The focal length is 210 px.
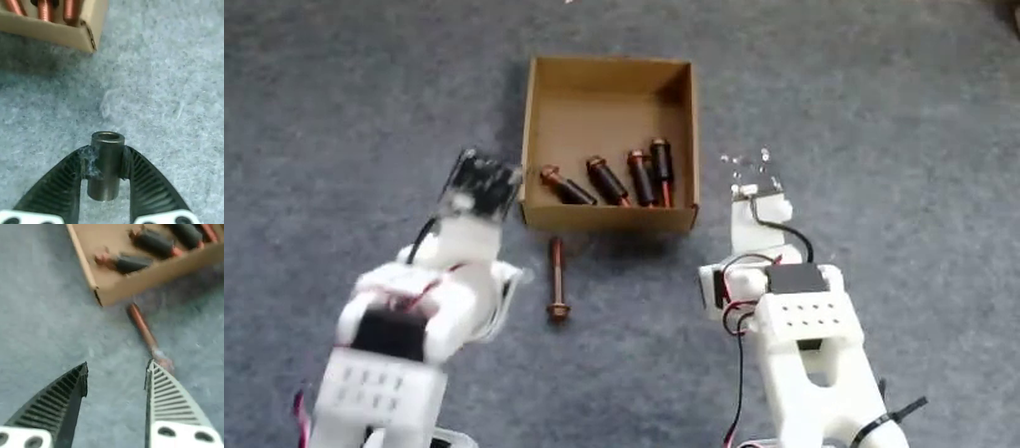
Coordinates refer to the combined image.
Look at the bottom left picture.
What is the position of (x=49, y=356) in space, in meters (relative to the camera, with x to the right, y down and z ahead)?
(-0.066, 0.022, 0.219)

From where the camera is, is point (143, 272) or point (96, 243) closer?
point (143, 272)

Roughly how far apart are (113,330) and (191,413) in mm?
139

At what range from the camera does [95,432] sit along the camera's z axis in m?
0.200

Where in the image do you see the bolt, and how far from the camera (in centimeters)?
(144, 333), 20.4 centimeters

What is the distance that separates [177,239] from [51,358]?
182mm

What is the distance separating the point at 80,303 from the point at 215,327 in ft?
0.445

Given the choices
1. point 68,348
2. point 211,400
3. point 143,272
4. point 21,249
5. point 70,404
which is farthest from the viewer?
point 21,249

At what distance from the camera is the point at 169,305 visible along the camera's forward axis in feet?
0.703

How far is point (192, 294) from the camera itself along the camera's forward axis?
0.700 ft

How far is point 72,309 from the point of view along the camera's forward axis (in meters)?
0.227

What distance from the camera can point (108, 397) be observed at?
0.669 feet

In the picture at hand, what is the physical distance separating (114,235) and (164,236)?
0.056 m

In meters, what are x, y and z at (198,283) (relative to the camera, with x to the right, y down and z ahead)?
(0.085, -0.052, 0.215)

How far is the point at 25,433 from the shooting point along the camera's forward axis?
72 millimetres

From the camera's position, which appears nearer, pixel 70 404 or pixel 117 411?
pixel 70 404

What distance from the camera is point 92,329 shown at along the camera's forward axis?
219 mm

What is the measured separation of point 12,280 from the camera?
245 millimetres
